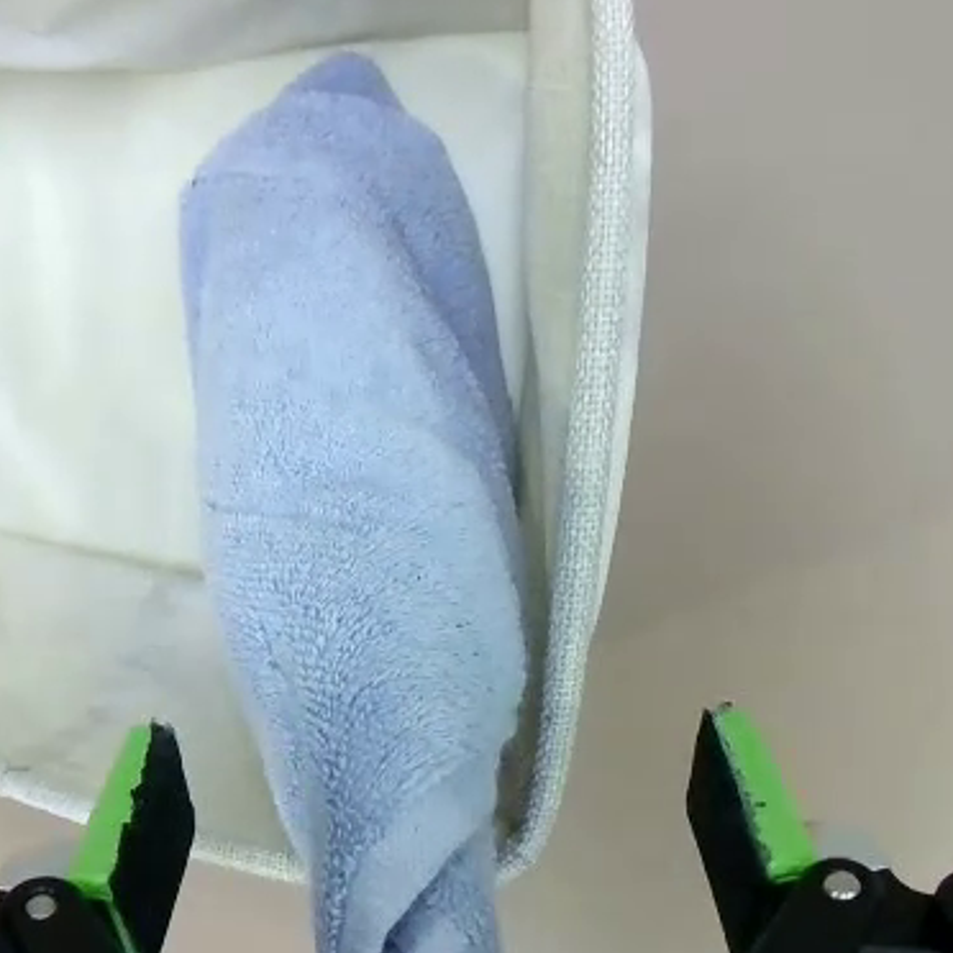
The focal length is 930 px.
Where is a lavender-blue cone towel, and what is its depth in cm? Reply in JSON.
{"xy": [354, 562], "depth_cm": 16.1}
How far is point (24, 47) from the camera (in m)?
0.236
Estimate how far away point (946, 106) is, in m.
0.249
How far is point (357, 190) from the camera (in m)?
0.228
